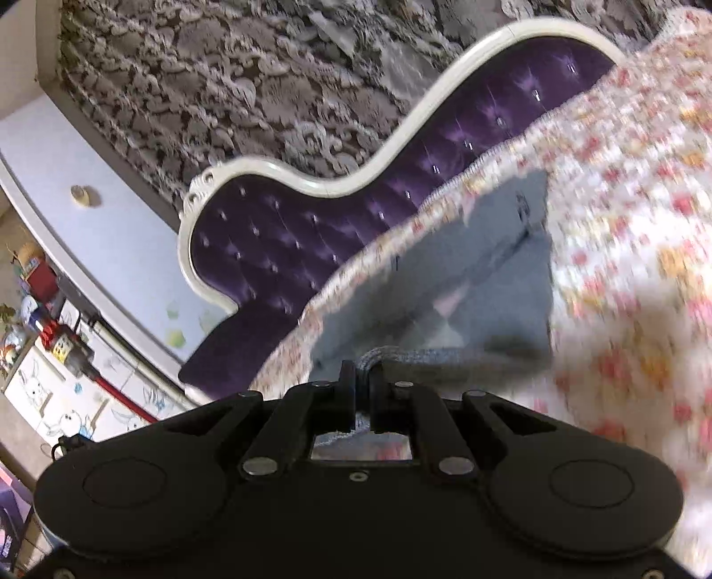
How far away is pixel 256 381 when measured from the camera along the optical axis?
755mm

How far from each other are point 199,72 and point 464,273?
2.768 feet

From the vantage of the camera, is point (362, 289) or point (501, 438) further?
point (362, 289)

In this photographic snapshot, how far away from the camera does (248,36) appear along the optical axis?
599 mm

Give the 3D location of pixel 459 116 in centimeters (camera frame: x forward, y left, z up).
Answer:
(55.7, -19.0, 33.9)

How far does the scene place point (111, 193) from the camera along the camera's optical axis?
0.90 m

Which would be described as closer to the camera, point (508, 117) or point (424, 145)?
point (508, 117)

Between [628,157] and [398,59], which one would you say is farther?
[398,59]

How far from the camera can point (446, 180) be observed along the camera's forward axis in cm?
64.4

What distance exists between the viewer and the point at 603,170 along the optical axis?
0.834ft

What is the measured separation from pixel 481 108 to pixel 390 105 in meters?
0.20

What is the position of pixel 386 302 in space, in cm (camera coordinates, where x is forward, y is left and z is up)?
(46.6, -3.6, -1.5)

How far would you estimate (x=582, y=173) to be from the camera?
0.28 m

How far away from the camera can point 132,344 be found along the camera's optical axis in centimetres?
84.4

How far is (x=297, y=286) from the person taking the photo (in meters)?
0.92

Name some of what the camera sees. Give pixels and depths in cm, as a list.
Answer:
- pale wall (80, 223): 80.5 cm

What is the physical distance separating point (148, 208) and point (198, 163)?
26.8 cm

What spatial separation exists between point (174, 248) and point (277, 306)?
1.479 ft
